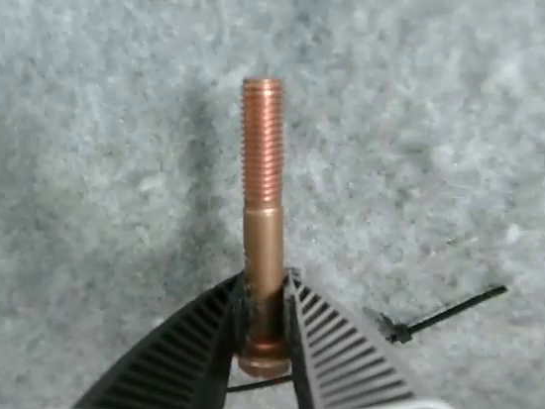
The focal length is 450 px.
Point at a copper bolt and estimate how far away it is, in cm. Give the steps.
Location: (265, 357)
Opposite edges: (264, 78), (264, 376)
Span in pixels = 376 - 78 = 298 px
True span: about 7.3 cm
Depth = focal length * true span / span in pixels = 450 * 7.3 / 298 = 11.0 cm
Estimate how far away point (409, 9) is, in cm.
11.2
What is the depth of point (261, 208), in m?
0.105
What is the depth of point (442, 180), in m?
0.126
